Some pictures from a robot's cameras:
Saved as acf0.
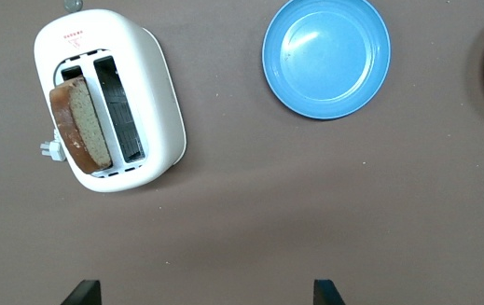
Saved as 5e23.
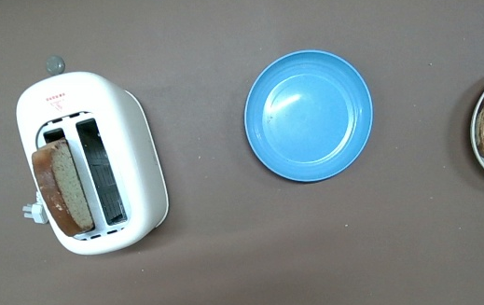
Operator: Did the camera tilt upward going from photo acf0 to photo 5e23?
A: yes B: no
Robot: A: yes
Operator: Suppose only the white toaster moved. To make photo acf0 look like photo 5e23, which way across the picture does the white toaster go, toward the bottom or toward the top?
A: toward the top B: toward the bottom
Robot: B: toward the bottom
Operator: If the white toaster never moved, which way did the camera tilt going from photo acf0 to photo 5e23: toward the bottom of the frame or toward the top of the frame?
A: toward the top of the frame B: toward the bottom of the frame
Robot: A: toward the top of the frame
